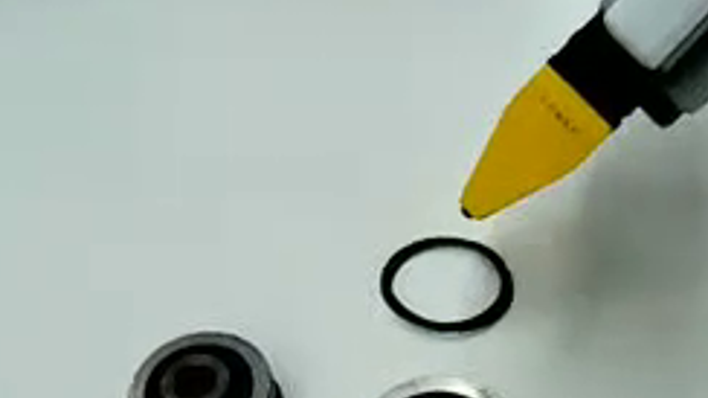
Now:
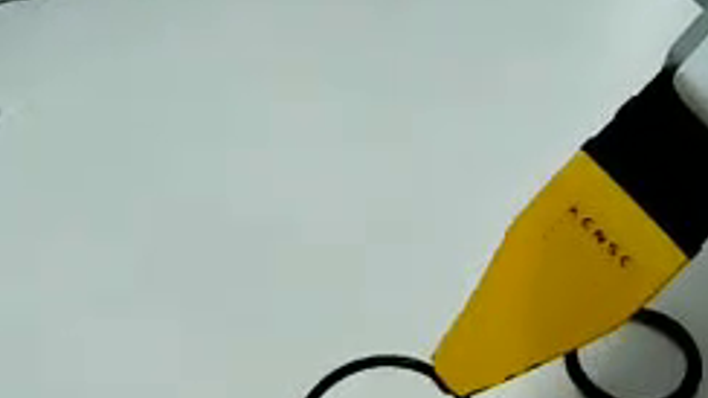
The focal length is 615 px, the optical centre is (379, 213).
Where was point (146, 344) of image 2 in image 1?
[39, 277]
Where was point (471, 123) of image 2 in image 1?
[341, 81]
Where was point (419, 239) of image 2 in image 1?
[276, 180]
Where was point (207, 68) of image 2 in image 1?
[115, 45]
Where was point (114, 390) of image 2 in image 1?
[11, 316]
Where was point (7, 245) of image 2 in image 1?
out of view
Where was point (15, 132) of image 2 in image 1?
out of view
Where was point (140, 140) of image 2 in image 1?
[50, 111]
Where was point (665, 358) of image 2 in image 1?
[488, 274]
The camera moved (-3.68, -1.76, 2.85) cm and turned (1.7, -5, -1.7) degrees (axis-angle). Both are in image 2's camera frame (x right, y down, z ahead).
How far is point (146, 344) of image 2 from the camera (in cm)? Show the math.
Match in image 1: (39, 277)
Lens distortion: too large to triangulate
Estimated depth ≈ 20.4 cm
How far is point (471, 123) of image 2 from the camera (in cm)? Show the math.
Match in image 1: (341, 81)
Lens distortion: small
With the camera's turn undone = (341, 81) rotated by (-1.7, 5, 1.7) degrees = (398, 100)
Parallax in x = 398 - 471 = -73 px
Pixels from centre = 398 - 379 = 19 px
Depth = (focal length * move right - pixels from centre * move ahead) / parallax = (615 * (-3.68) - 19 * 2.85) / (-73) = (-2263.2 - 54.15) / (-73) = -2317.35 / (-73) = 31.7 cm
